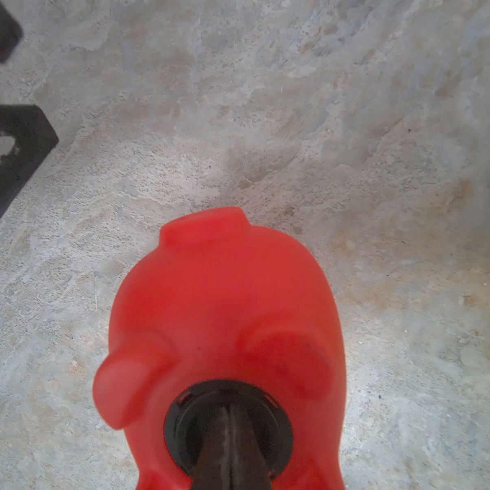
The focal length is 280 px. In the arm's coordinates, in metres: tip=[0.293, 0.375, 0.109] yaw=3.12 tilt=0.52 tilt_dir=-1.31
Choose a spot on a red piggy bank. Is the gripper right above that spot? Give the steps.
Red piggy bank: at (226, 325)
Where the gripper would land: (252, 343)
Error right in the image ~ -0.001 m
Error up in the image ~ 0.030 m
Image right, in the arm's axes = (cos(yaw), sin(yaw)) = (cos(3.12), sin(3.12)) = (-1.000, 0.022)
Image up, in the arm's axes = (-sin(yaw), cos(yaw)) = (-0.022, -1.000)
Move = error right * image right + error up * image up = -0.001 * (-1.000, 0.022) + 0.030 * (-0.022, -1.000) = (0.000, -0.030) m
Goal = tip + move = (0.293, 0.375) + (0.000, -0.030) = (0.293, 0.345) m
Distance to move = sqrt(0.000**2 + (-0.030)**2) = 0.030 m
Lined up (within 0.02 m)? 0.030 >= 0.02, so no
